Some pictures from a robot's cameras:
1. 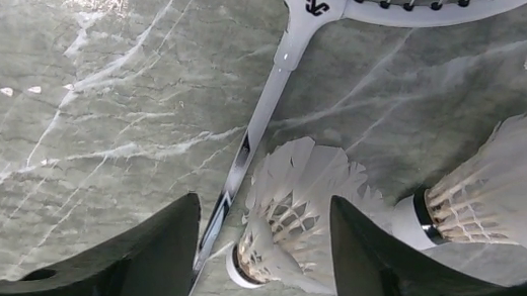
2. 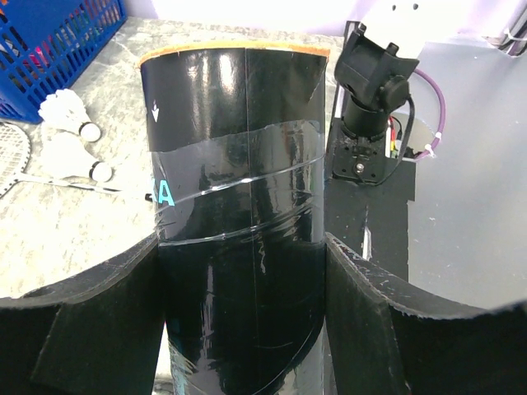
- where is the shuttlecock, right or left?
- left
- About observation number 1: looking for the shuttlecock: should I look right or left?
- right
